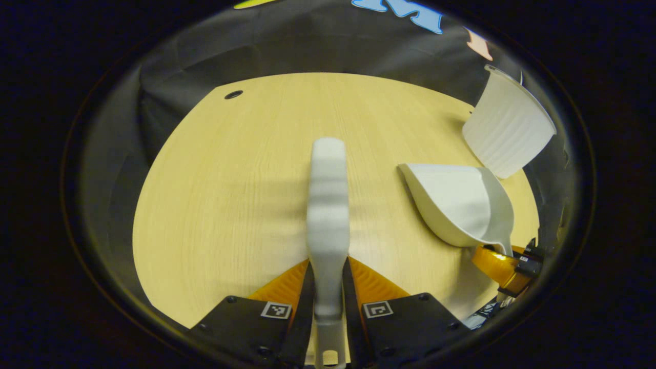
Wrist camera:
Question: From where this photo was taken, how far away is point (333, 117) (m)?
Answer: roughly 0.247 m

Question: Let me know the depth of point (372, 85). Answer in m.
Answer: roughly 0.331 m

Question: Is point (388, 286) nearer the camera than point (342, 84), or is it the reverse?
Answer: point (388, 286)

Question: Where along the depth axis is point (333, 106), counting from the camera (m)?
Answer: roughly 0.264 m

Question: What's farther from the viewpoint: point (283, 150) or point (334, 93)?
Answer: point (334, 93)

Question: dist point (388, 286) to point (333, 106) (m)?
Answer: roughly 0.302 m

